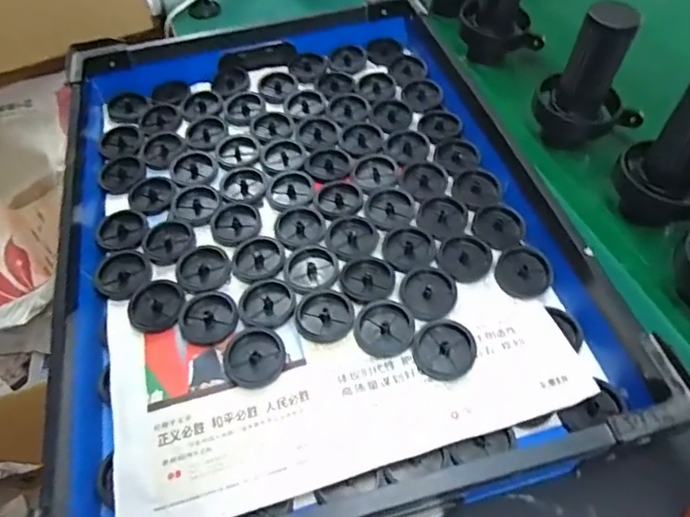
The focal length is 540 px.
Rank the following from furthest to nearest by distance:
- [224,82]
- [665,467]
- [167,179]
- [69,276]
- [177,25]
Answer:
[177,25] → [224,82] → [167,179] → [69,276] → [665,467]

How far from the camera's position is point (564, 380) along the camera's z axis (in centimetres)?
44.4

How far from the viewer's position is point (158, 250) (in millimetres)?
557

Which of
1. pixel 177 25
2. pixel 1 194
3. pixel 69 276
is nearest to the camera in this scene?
pixel 69 276

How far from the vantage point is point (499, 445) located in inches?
16.77

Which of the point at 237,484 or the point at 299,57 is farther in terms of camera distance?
the point at 299,57

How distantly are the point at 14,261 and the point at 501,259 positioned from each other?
930 millimetres

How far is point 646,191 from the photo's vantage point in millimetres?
561

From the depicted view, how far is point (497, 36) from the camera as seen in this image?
758mm

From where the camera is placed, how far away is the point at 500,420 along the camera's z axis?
1.411ft

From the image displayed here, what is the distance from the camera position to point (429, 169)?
1.948 ft

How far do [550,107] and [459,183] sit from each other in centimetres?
15.9

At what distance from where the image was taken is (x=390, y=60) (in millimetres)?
737

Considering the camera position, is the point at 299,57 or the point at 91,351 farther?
the point at 299,57

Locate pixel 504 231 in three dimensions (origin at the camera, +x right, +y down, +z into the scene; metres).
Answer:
(0.162, -0.027, 0.541)

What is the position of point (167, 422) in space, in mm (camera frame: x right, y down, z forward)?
(-147, 136, 450)

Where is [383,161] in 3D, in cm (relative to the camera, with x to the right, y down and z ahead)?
(4.3, -11.0, 60.7)

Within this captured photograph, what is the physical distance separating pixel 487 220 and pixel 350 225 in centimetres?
14.1

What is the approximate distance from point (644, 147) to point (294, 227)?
38.0 cm

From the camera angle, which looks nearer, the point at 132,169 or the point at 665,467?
the point at 665,467

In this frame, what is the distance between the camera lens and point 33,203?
1.033 meters

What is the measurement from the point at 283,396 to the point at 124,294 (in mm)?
199

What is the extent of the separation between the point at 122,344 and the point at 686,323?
0.540 metres
